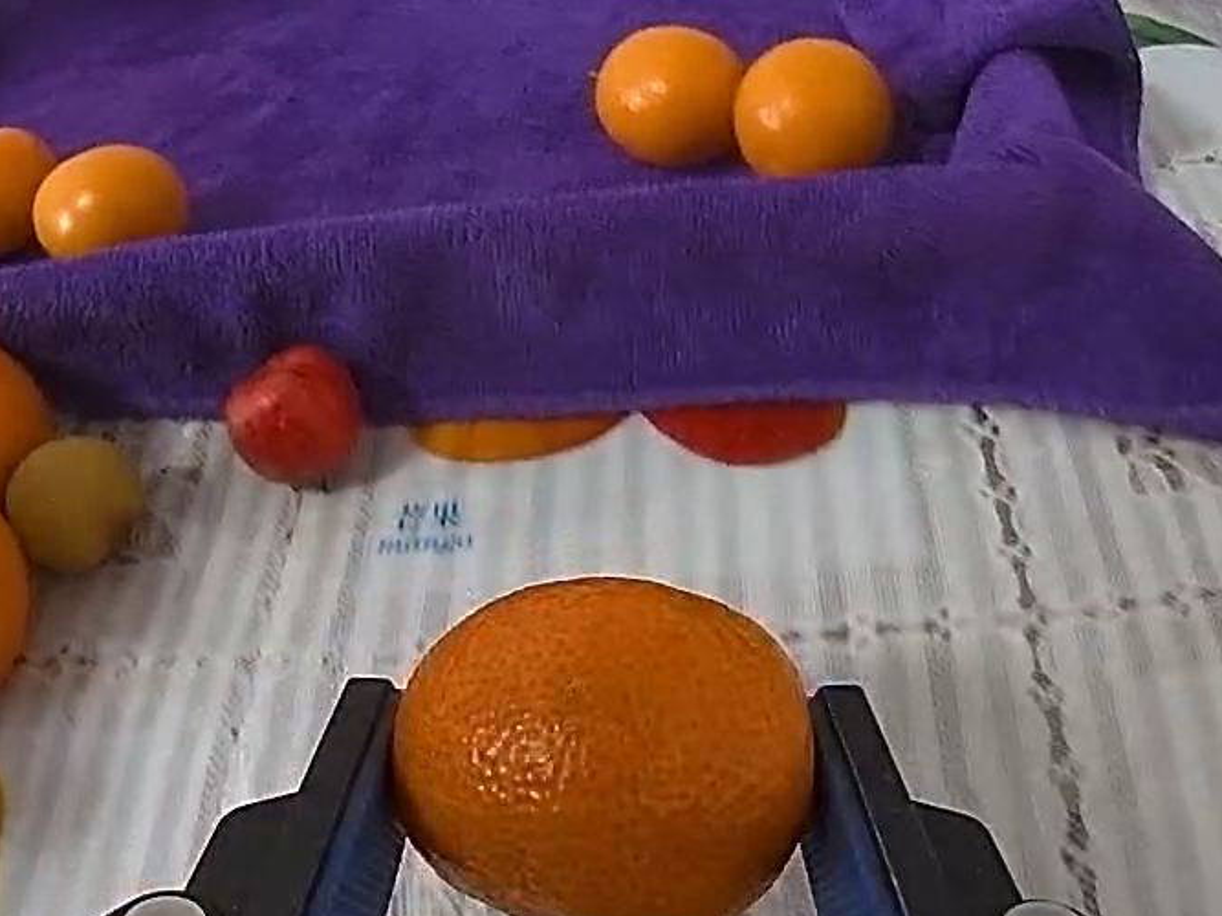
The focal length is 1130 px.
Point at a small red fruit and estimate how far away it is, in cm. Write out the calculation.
Position in the image: (294, 413)
Endpoints: (234, 451), (357, 390)
Span in the image = sqrt((357 - 234)^2 + (451 - 390)^2) = 137 px
Physical span: about 2.4 cm
Distance from the camera = focal length * physical span / span in the image = 1130 * 2.4 / 137 = 19.8 cm
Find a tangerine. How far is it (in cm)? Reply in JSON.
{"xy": [601, 757], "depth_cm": 9.2}
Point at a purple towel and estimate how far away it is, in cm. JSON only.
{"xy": [435, 61], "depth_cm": 30.1}
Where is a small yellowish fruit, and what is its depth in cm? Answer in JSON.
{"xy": [74, 504], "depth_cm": 18.2}
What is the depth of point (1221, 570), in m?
0.163
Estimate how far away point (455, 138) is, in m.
0.269
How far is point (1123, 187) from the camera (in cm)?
17.7
